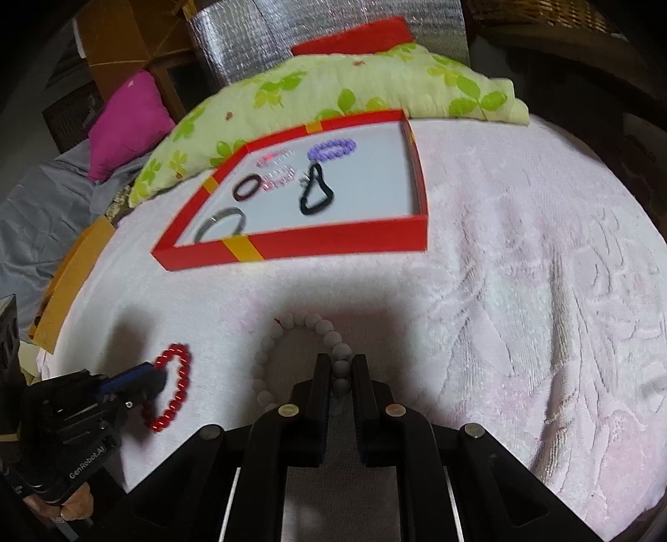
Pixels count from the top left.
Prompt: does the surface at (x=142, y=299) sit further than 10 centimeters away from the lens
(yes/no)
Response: Yes

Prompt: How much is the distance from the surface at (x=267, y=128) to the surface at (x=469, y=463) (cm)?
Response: Somewhere around 48.2 centimeters.

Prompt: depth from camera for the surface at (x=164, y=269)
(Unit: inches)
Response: Somewhere near 9.8 inches.

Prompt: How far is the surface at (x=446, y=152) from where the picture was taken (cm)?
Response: 25.0 centimeters from the camera.

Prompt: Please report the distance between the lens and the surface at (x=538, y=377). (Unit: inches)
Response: The camera is 4.0 inches from the surface at (x=538, y=377).

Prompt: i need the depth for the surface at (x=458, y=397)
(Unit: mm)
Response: The surface at (x=458, y=397) sits about 110 millimeters away.

